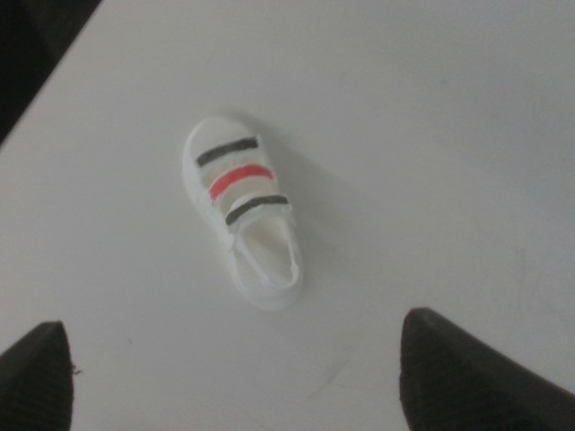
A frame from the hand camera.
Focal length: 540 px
The approach depth from the fingertips to the shoe at [242, 210] is about 0.194 meters.
The off-center distance of the shoe at [242, 210] from the gripper centerline is 0.007 meters to the right.
